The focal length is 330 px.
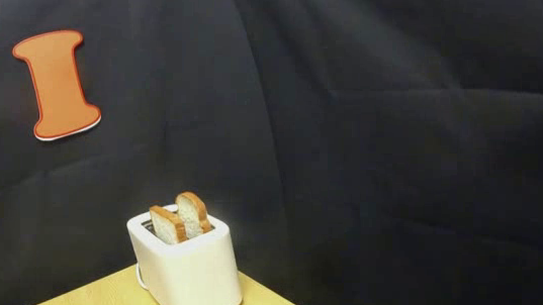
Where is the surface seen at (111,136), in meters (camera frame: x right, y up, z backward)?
(-0.374, 0.057, -0.715)

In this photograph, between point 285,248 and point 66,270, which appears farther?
point 285,248

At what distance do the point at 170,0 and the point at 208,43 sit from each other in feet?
0.604

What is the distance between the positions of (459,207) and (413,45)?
394 millimetres

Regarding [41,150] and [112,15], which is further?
[112,15]

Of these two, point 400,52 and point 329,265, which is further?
point 329,265

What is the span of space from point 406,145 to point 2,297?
3.408 feet

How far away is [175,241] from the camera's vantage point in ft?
1.396

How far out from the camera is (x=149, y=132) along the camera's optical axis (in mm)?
779

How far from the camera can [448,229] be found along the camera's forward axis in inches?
25.04

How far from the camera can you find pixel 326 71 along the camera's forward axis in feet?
2.617

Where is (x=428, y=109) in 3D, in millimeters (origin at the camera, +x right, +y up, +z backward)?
(342, 125, -646)

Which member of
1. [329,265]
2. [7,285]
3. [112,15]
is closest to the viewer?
[7,285]

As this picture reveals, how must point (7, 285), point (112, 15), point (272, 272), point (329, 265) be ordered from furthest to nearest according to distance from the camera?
point (272, 272), point (329, 265), point (112, 15), point (7, 285)

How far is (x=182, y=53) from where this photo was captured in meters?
0.812

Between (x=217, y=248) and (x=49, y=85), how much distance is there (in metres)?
0.577

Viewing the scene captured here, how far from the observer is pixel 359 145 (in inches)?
30.44

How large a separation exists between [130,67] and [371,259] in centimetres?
81.8

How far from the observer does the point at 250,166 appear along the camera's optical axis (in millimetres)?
948

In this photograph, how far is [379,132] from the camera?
734 mm

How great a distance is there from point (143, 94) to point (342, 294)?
0.821 m

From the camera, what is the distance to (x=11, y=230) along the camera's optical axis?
1.772ft

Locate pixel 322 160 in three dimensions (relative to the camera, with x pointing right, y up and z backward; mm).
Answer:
(132, -18, -848)
